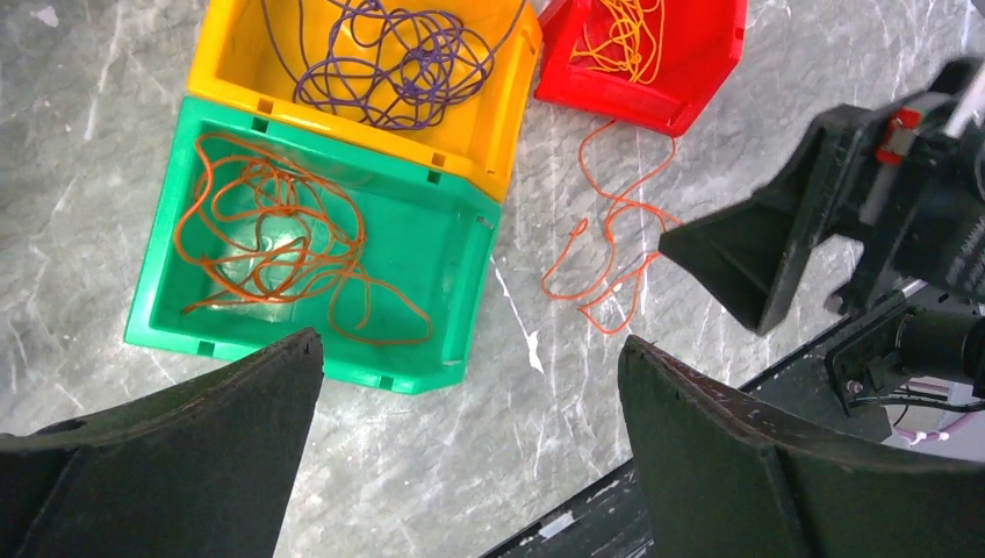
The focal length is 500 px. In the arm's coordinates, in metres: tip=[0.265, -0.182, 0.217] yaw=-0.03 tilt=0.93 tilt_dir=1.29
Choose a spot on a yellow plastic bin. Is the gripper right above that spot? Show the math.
Yellow plastic bin: pixel (234, 28)
Where the gripper would land: (390, 309)
Error right in the picture ~ -0.086 m
Error up in the picture ~ 0.140 m
Picture right, in the arm's axes = (cos(yaw), sin(yaw)) = (cos(-0.03), sin(-0.03)) = (1.000, -0.030)
Picture up, in the arm's axes = (-sin(yaw), cos(yaw)) = (0.030, 1.000)
Move = error right * picture right + error up * picture up = -0.086 * (1.000, -0.030) + 0.140 * (0.030, 1.000) = (-0.082, 0.143) m
Target = tip + move = (0.265, -0.182) + (-0.082, 0.143) = (0.183, -0.039) m
Distance to move = sqrt((-0.082)**2 + 0.143**2) = 0.165 m
Lined up (within 0.02 m)? 0.165 >= 0.02, so no
